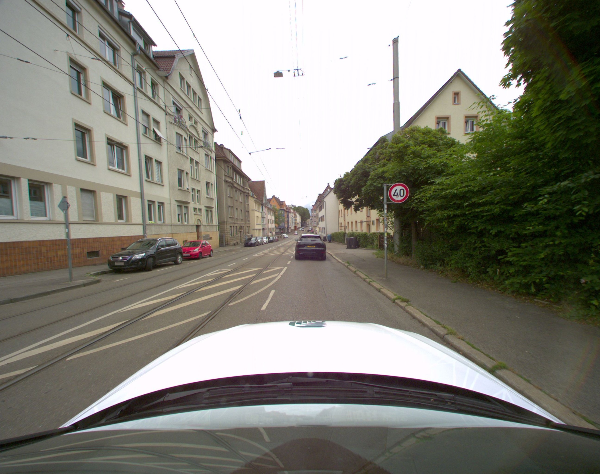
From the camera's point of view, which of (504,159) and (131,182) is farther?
(131,182)

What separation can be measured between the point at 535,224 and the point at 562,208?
0.53 m

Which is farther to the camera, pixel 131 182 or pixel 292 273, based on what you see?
pixel 131 182

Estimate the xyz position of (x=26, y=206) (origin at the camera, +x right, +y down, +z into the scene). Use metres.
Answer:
(-11.68, -1.20, 9.45)

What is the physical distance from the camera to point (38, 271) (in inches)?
385

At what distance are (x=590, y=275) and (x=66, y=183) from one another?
18.1 meters

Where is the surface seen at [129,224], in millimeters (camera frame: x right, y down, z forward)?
(-11665, -745, 15012)

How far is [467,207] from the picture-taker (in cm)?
540

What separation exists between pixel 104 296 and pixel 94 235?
8747mm

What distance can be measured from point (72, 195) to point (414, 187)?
52.4 feet

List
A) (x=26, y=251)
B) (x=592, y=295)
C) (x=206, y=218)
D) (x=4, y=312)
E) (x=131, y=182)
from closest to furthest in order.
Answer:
(x=592, y=295), (x=4, y=312), (x=26, y=251), (x=131, y=182), (x=206, y=218)

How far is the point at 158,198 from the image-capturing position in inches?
711

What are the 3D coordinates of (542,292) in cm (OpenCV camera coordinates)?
(442, 104, 416)

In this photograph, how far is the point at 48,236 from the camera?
10.2 metres

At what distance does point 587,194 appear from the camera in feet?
11.0

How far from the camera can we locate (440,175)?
7013mm

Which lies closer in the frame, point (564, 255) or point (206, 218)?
point (564, 255)

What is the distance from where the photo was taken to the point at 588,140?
2.73 m

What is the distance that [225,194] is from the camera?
114 ft

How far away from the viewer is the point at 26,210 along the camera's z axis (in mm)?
9462

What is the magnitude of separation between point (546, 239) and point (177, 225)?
23.0 meters

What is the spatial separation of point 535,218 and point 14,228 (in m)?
16.5

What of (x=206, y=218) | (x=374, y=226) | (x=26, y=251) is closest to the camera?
(x=26, y=251)
